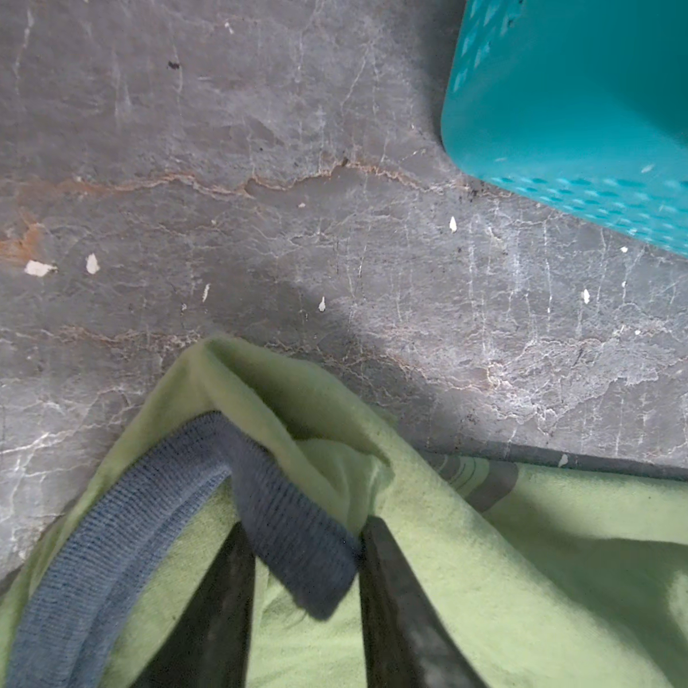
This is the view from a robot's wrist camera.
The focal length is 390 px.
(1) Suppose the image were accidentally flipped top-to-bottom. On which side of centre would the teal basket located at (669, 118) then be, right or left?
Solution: right
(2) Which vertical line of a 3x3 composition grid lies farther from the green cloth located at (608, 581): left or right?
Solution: left
